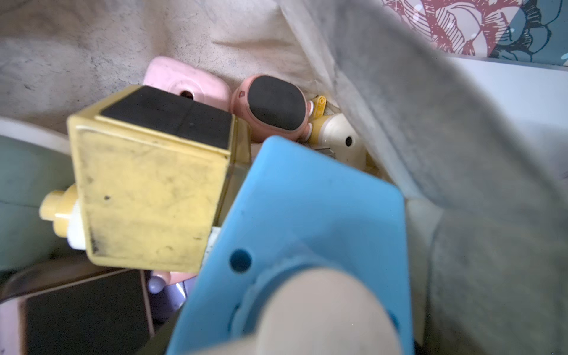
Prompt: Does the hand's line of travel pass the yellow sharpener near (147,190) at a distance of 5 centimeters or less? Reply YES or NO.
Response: NO

